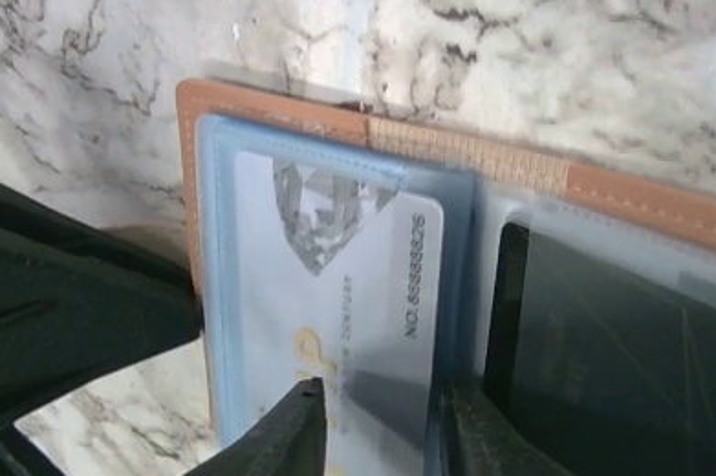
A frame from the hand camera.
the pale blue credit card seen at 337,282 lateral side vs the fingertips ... left
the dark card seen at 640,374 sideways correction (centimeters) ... right by 4.2
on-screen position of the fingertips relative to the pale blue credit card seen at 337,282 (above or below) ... below
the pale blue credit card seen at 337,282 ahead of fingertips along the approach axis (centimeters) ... 1.8
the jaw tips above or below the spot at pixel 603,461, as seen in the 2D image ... above
